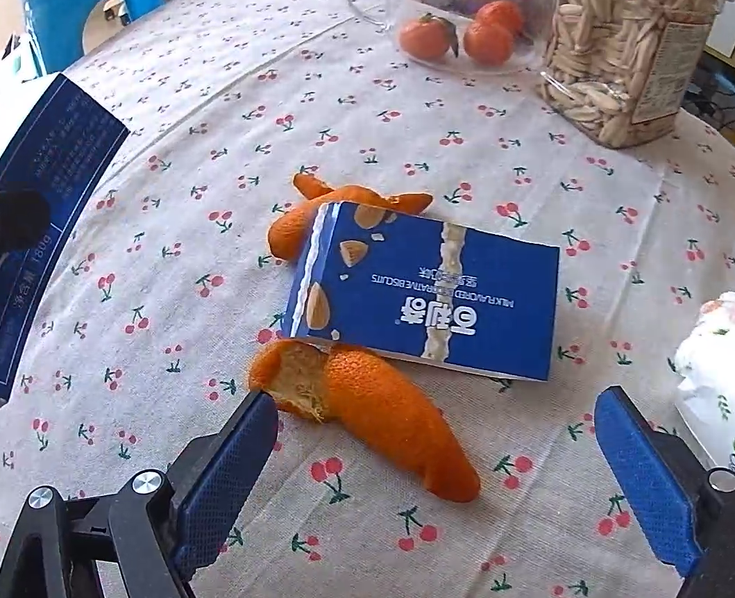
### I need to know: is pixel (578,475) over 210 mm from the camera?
no

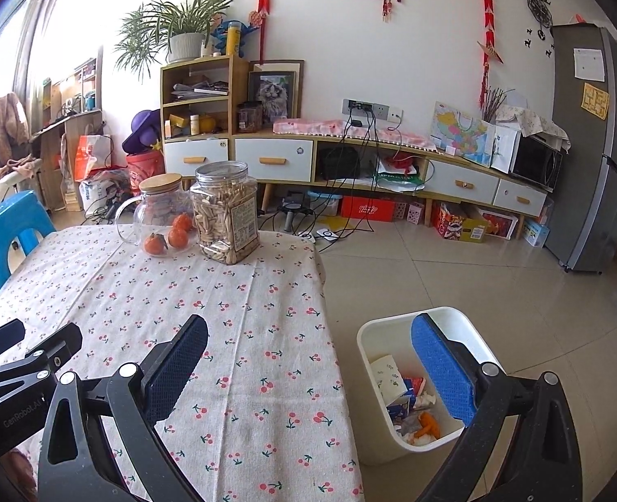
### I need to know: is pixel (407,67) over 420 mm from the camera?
yes

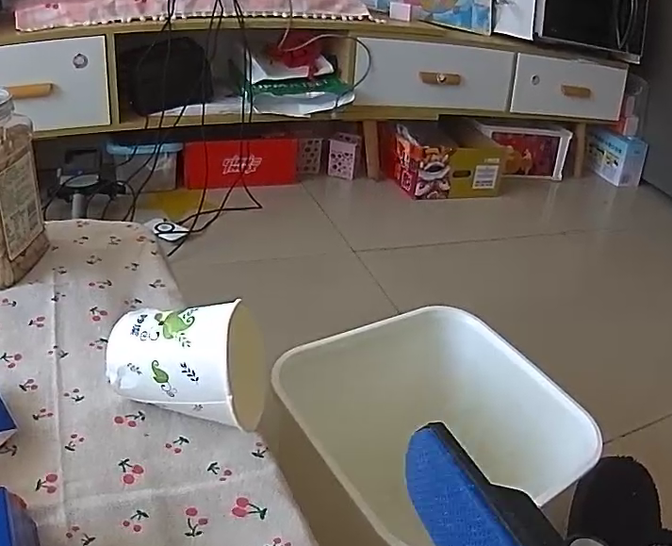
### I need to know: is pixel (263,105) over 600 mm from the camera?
yes

